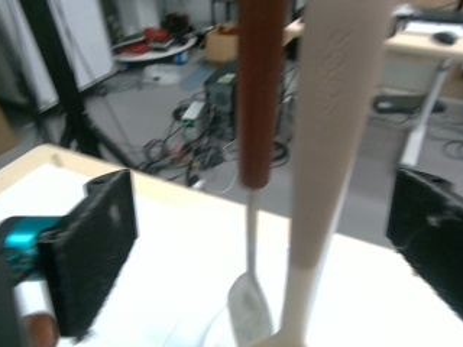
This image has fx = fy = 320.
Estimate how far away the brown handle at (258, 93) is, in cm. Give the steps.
Physical span ≈ 1.5 cm
Endpoints: (238, 93), (277, 94)
Span in pixels = √((277 − 238)² + (94 − 93)²) = 39 px
Distance = focal length × physical span / span in pixels = 320 × 1.5 / 39 = 12.3 cm
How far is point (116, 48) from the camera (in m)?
2.635
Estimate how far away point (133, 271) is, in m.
0.472
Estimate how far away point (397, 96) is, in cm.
212.3
